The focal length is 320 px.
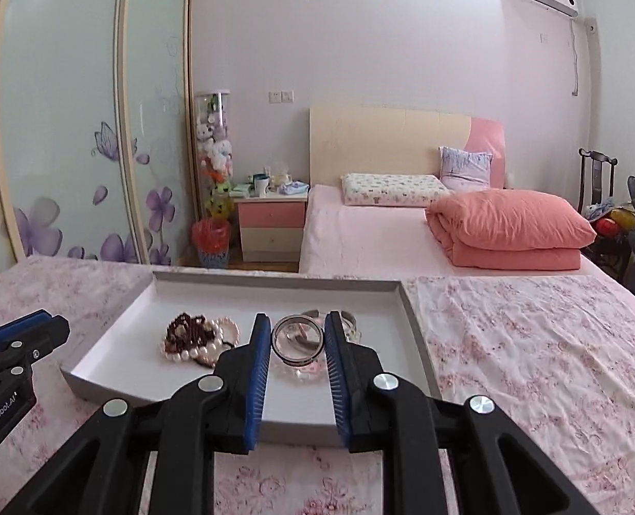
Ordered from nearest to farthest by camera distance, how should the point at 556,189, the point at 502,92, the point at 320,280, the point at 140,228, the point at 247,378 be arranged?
1. the point at 247,378
2. the point at 320,280
3. the point at 140,228
4. the point at 502,92
5. the point at 556,189

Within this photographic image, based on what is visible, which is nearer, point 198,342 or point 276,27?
point 198,342

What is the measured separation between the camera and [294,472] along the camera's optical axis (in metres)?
0.186

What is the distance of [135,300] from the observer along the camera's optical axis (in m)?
0.343

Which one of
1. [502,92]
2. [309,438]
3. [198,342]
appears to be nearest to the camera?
[309,438]

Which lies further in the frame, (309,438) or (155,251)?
(155,251)

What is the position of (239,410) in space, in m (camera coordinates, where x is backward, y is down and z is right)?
(-0.072, 0.039, -0.019)

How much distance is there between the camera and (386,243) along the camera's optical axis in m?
1.325

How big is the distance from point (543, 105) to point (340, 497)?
114.24 inches

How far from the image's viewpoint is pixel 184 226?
2102mm

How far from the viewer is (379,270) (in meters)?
1.125

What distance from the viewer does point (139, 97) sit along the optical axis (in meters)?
1.366

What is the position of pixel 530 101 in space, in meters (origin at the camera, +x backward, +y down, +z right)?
(-1.901, -1.217, 1.751)

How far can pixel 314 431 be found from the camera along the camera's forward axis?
19.3 cm

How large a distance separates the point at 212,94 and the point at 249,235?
3.272 ft

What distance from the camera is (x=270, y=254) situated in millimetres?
2085

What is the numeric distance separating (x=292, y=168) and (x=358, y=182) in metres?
0.553

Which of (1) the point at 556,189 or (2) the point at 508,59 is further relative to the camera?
(1) the point at 556,189

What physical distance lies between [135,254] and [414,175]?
1.836 meters

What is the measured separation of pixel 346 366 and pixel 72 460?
7.7 cm

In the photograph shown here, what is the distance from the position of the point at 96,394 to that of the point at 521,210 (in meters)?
1.337

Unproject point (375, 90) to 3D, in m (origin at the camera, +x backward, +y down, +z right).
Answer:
(-1.961, -1.154, 0.415)

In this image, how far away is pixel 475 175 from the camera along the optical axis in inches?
77.09
